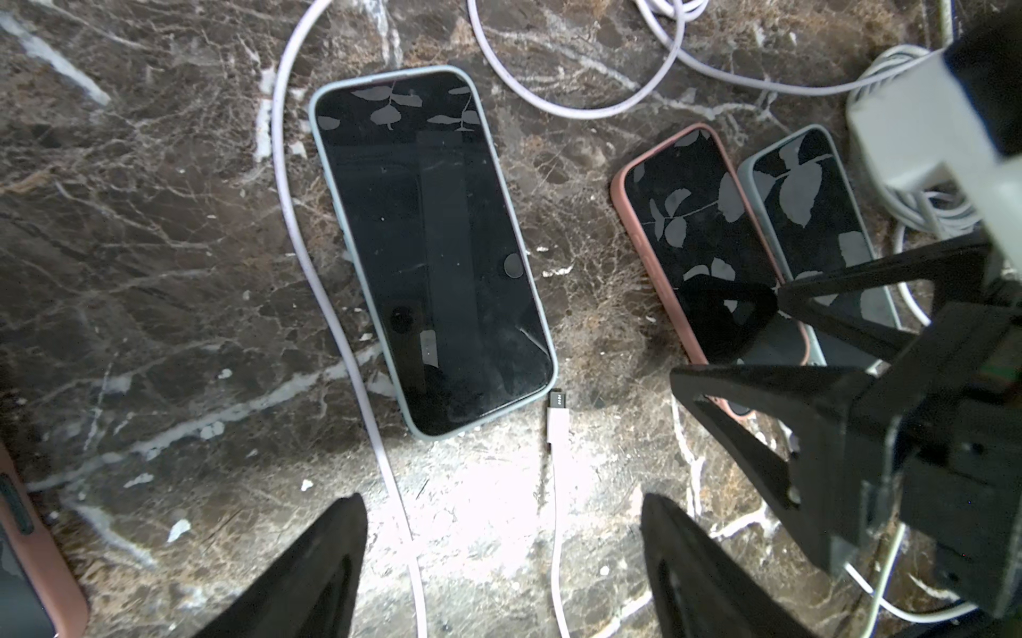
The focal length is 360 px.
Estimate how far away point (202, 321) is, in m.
0.14
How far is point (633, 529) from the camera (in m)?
0.19
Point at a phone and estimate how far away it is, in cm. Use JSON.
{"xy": [423, 207], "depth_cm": 16.2}
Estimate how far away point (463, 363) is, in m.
0.16
